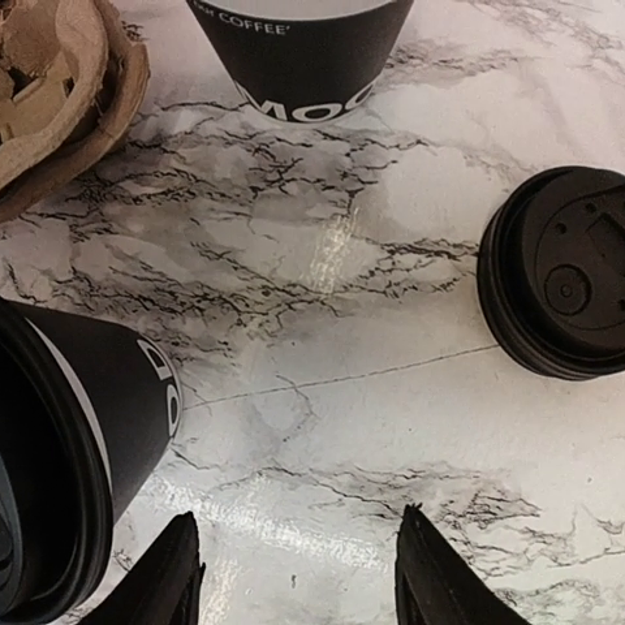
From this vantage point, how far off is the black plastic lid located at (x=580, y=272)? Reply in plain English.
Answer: Roughly 14.5 centimetres.
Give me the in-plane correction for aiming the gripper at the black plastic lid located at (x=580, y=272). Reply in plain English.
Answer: 10.7 centimetres right and 3.6 centimetres up, roughly.
